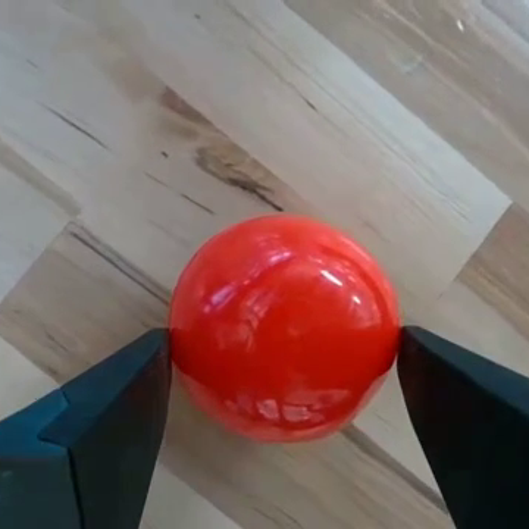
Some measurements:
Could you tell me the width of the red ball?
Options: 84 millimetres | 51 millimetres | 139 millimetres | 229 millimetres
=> 51 millimetres
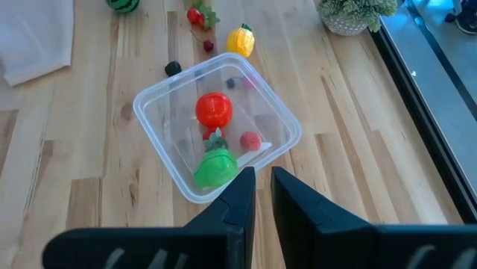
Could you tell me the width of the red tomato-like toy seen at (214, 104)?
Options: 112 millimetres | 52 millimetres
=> 52 millimetres
